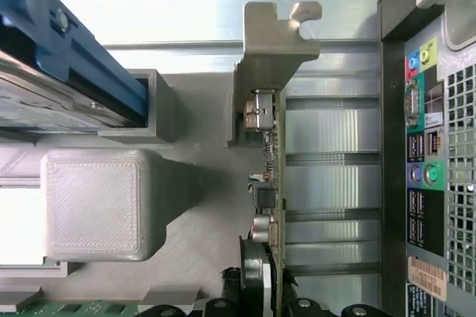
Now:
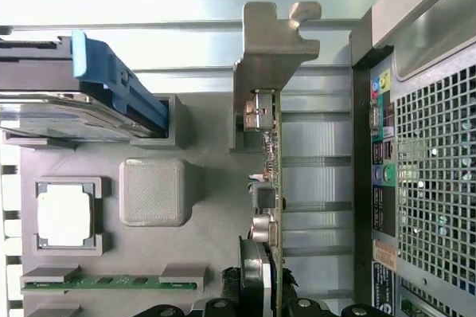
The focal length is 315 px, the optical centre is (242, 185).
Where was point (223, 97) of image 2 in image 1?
[220, 79]
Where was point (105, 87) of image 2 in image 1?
[6, 22]
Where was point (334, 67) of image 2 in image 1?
[357, 42]
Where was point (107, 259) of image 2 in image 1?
[73, 281]
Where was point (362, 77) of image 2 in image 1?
[394, 53]
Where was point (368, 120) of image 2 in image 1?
[402, 107]
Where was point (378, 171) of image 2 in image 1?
[416, 171]
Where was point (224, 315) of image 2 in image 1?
on the gripper
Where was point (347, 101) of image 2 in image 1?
[374, 84]
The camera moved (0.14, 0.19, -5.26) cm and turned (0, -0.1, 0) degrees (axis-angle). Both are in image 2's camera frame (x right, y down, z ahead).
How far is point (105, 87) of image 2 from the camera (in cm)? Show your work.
In image 1: (6, 22)
Lens distortion: small
Corrected for the turn = (6, 22) rotated by (0, 0.1, 0) degrees = (7, 22)
Shift in x = 7 - 105 = -98 px
Pixels from centre = 7 - 242 = -235 px
Depth = (focal length * move right - pixels from centre * move ahead) / shift = (315 * 0.14 - (-235) * (-5.26)) / (-98) = (44.1 - 1236.1) / (-98) = -1192 / (-98) = 12.2 cm
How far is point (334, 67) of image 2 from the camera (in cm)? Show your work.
In image 1: (357, 42)
Lens distortion: small
Corrected for the turn = (357, 42) rotated by (0, 0.1, 0) degrees = (358, 42)
Shift in y = 42 - 67 = -25 px
Pixels from centre = 42 - 185 = -143 px
Depth = (focal length * move down - pixels from centre * move ahead) / shift = (315 * 0.19 - (-143) * (-5.26)) / (-25) = (59.85 - 752.18) / (-25) = -692.33 / (-25) = 27.7 cm
